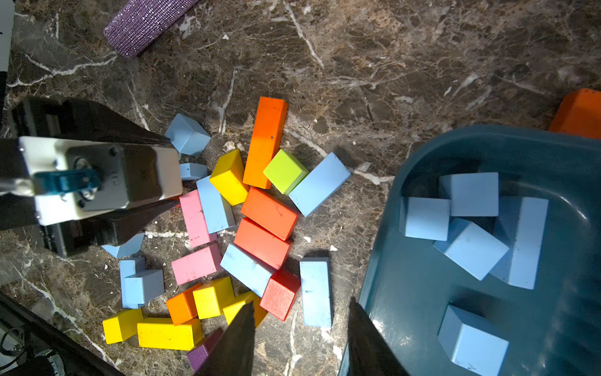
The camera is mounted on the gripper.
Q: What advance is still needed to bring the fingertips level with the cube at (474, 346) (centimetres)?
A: 3.1 cm
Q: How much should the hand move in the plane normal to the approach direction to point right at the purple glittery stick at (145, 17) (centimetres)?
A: 18.5 cm left; 15.1 cm up
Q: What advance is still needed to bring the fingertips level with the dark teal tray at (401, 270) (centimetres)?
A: 8.4 cm
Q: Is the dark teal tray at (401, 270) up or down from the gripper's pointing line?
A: down
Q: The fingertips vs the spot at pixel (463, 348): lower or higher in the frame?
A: higher
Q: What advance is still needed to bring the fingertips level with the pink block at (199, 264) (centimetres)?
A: 12.3 cm
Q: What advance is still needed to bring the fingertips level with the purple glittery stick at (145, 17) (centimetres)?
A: 24.7 cm
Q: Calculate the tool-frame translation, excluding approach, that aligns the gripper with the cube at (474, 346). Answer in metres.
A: 0.131 m right; 0.078 m down
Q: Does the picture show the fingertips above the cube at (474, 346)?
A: yes
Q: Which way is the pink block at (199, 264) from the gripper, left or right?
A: left
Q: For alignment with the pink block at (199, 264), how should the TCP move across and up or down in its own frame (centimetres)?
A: 11.8 cm left; 9.2 cm down
